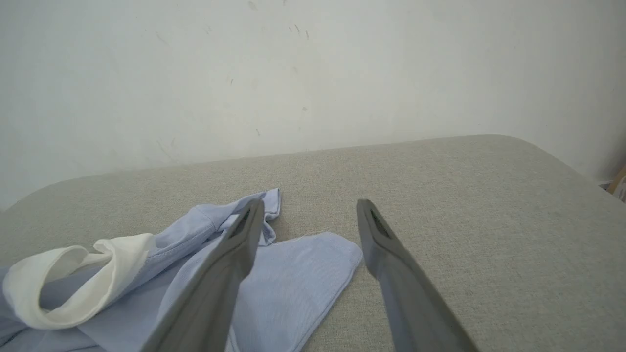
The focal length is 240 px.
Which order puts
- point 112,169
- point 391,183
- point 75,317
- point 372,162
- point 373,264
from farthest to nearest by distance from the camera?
point 112,169 → point 372,162 → point 391,183 → point 75,317 → point 373,264

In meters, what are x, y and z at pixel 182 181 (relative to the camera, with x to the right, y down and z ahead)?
(-0.225, 0.010, 0.415)

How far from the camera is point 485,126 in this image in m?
0.586

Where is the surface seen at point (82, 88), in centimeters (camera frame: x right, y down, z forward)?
(-52.1, -19.7, 52.2)

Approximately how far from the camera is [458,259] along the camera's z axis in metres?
0.230

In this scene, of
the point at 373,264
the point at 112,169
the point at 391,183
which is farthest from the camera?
the point at 112,169

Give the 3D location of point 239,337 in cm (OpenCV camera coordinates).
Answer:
(-5.8, 12.8, 18.8)

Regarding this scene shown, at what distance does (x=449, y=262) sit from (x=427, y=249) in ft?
0.074

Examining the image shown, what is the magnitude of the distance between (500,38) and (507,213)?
1.346 ft

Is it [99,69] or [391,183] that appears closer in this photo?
[391,183]

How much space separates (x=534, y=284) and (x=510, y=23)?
51.1 cm

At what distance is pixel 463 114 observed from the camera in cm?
56.8

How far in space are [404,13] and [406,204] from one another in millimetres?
373

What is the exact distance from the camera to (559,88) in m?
0.531

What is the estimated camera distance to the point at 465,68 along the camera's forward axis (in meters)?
0.507

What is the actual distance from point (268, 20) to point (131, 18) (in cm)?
26.2

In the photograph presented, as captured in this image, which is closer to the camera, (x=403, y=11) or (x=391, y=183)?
(x=391, y=183)

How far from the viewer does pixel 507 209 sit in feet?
0.908

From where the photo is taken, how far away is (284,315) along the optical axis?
0.656 feet

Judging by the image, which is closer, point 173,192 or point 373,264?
point 373,264

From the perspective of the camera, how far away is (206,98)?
54.0cm

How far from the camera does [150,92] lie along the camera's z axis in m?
0.530

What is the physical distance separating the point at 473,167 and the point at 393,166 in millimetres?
115
